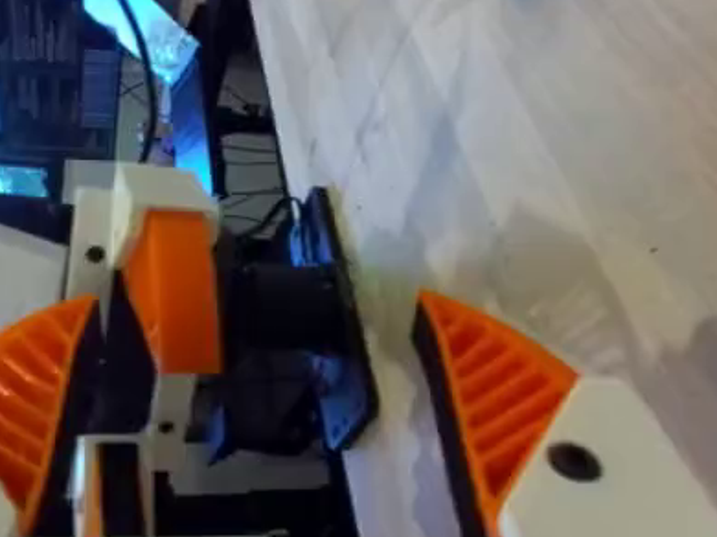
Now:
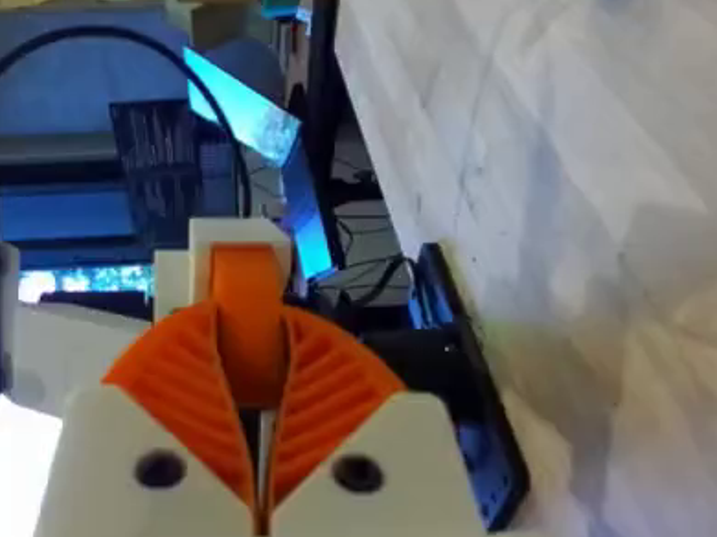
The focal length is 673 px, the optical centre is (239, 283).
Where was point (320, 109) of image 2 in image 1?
[216, 33]
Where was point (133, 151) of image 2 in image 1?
[9, 42]
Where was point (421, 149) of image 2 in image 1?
[323, 97]
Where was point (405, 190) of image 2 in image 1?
[301, 133]
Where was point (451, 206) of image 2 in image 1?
[345, 156]
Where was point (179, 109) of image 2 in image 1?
[67, 4]
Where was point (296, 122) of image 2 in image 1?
[195, 43]
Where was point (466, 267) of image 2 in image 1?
[350, 213]
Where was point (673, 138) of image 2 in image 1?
[554, 129]
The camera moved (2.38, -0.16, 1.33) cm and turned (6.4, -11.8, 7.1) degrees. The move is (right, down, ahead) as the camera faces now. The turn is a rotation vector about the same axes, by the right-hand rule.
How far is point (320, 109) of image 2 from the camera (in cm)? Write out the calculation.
Match in image 1: (216, 33)
Lens distortion: small
With the camera's turn undone = (216, 33) rotated by (-6.4, 11.8, -7.1) degrees = (328, 110)
Disparity in x = 328 - 320 = 8 px, too small to triangulate
Estimated depth ≈ 120.5 cm
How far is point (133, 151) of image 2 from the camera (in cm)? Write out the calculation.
Match in image 1: (9, 42)
Lens distortion: small
With the camera's turn undone = (9, 42) rotated by (-6.4, 11.8, -7.1) degrees = (139, 153)
Disparity in x = 139 - 133 = 6 px, too small to triangulate
Estimated depth ≈ 224.9 cm
